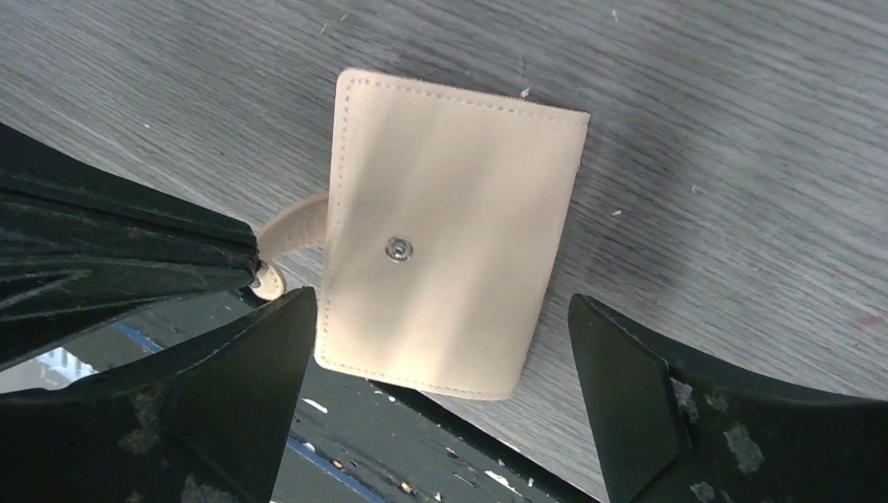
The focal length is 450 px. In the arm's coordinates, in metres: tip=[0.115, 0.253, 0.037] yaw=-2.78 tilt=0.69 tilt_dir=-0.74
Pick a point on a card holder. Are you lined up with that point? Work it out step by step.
Card holder: at (436, 224)
Where the gripper would land if it went straight down: (439, 302)
Error right in the image ≈ -0.001 m
Error up in the image ≈ 0.027 m
Image right, in the arm's axes = (cos(yaw), sin(yaw)) = (cos(-2.78), sin(-2.78)) = (-0.935, -0.354)
Image up, in the arm's axes = (-sin(yaw), cos(yaw)) = (0.354, -0.935)
Move = error right × image right + error up × image up = -0.001 × (-0.935, -0.354) + 0.027 × (0.354, -0.935) = (0.010, -0.025) m
New position = tip + move = (0.115, 0.253) + (0.010, -0.025) = (0.125, 0.228) m
Distance to move = √(0.010² + (-0.025)²) = 0.027 m
Lined up (within 0.02 m)? 0.027 ≥ 0.02, so no
